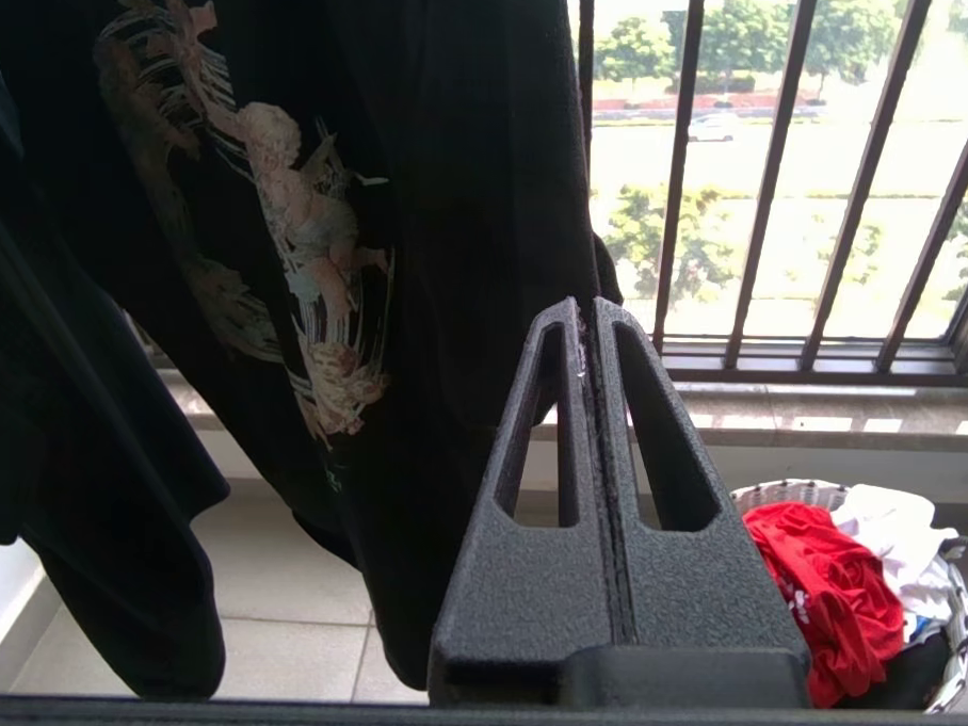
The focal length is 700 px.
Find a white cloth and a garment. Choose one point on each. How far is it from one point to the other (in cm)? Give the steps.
White cloth: at (884, 516), depth ≈ 90.4 cm
Garment: at (822, 567), depth ≈ 80.3 cm
Offset across the image ≈ 13.0 cm
Depth offset = 90.4 − 80.3 = 10.1 cm
Straight-line distance = √(offset across the image² + depth offset²) = √(13.0² + 10.1²) = 16.5 cm
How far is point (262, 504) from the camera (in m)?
1.38
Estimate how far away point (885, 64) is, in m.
0.84
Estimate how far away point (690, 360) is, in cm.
116.1
